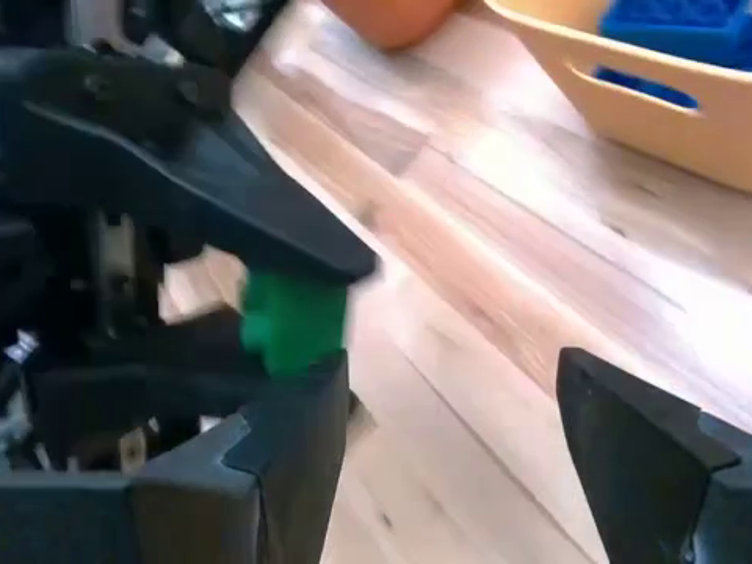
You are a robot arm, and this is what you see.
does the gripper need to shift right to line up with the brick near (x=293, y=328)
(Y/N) N
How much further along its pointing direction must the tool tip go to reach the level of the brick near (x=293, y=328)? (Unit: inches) Roughly 0.5in ahead of the tips.
